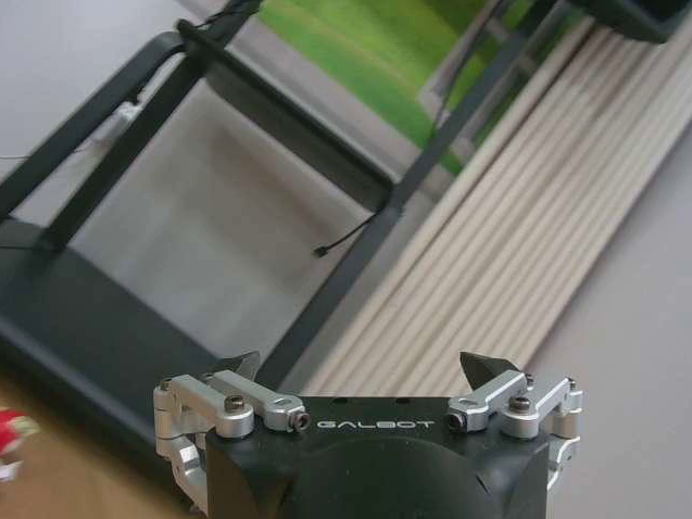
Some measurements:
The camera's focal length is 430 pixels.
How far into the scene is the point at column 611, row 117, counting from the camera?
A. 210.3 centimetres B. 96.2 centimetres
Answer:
B
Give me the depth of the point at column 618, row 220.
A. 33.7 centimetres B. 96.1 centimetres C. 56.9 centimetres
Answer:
B
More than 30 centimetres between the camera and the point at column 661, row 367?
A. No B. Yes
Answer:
B
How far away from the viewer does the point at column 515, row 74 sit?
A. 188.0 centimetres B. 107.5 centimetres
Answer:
B
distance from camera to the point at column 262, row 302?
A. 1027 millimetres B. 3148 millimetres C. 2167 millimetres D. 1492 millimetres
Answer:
A
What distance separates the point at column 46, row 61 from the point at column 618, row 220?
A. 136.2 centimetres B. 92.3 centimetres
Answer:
A
